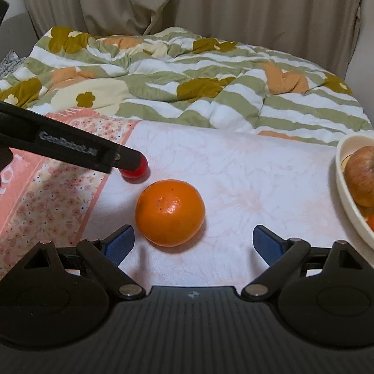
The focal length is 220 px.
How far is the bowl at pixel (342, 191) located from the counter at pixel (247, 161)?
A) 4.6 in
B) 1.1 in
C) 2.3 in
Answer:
A)
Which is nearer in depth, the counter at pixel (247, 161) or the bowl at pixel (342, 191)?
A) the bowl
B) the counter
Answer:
A)
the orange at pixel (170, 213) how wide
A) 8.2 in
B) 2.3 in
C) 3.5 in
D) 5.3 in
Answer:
B)
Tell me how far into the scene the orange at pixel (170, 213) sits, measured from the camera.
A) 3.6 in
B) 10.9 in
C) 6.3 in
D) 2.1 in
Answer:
C)
